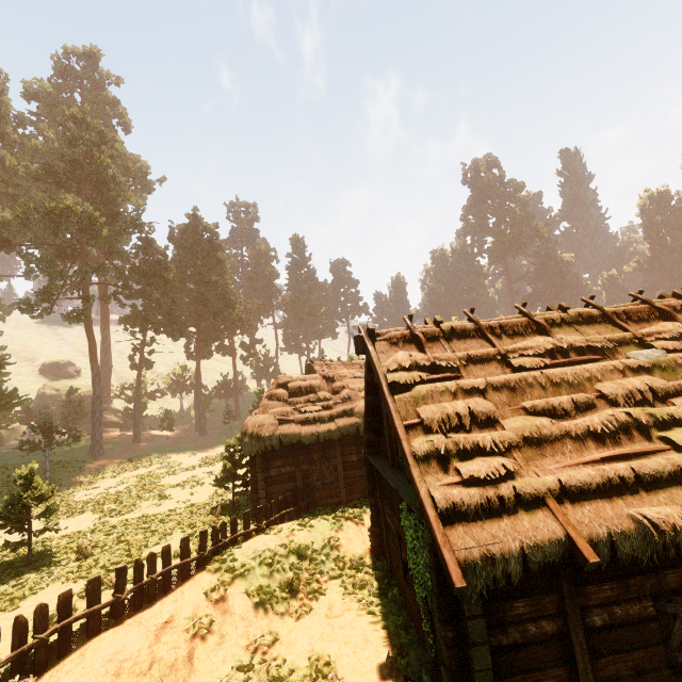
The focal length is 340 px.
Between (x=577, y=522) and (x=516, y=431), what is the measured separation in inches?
72.8

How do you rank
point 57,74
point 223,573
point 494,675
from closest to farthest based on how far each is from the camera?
point 494,675 < point 223,573 < point 57,74

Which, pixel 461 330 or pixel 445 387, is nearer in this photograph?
pixel 445 387

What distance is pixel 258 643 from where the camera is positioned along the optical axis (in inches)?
340

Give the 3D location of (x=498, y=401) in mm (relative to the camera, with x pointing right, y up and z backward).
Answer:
(3644, -1396, -7906)

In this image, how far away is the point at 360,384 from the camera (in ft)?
89.5

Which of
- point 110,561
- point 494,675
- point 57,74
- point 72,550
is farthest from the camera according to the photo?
point 57,74

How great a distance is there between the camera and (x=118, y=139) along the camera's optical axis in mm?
39875

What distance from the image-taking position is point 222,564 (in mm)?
10719

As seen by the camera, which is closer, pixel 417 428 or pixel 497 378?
pixel 417 428

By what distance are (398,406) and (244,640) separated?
7332 mm

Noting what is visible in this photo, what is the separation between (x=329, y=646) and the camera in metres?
8.45

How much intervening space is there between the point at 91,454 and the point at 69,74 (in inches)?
2381

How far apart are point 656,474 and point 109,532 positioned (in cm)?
1909

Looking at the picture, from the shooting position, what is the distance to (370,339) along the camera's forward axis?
9844mm

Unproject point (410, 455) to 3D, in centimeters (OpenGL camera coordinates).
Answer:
(139, -228, -680)

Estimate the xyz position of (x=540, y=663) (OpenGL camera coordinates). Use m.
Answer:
(3.22, -5.20, -5.50)

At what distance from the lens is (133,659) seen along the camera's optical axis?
24.9ft

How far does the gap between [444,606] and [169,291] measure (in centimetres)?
4482

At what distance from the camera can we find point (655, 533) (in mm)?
5379

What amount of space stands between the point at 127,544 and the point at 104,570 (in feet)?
7.45

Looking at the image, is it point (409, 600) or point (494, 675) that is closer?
point (494, 675)

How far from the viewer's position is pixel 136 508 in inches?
707
